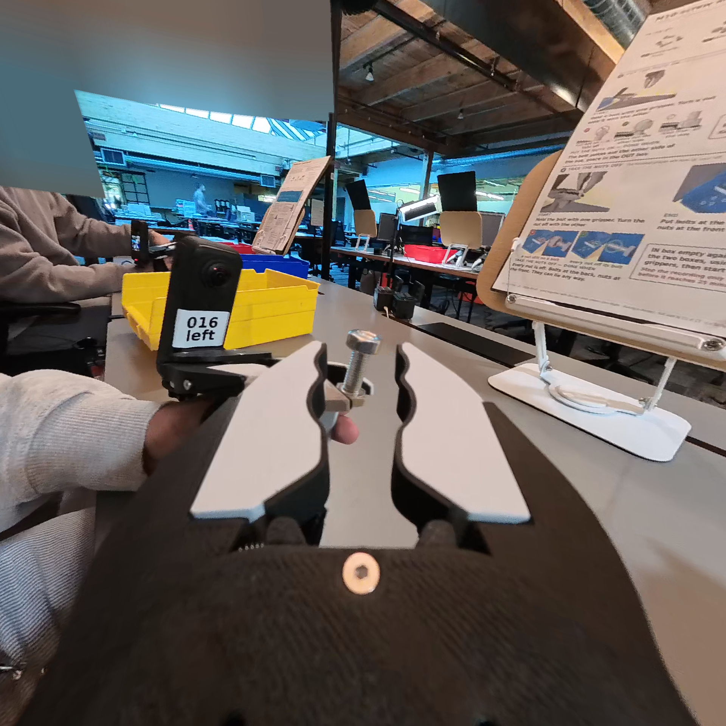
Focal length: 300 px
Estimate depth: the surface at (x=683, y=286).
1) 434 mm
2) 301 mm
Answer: 2
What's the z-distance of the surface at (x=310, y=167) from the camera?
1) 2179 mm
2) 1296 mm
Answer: 2
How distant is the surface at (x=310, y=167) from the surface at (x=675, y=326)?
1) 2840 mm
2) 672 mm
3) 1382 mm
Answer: 3
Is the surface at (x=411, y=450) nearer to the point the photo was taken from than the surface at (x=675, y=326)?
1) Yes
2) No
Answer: 1
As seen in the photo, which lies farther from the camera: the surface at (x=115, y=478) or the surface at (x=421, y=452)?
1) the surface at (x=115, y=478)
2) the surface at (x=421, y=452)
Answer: 1
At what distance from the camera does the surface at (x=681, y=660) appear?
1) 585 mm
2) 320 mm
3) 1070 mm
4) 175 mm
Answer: 4
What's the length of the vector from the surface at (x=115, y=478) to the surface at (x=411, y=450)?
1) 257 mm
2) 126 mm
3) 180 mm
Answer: 1
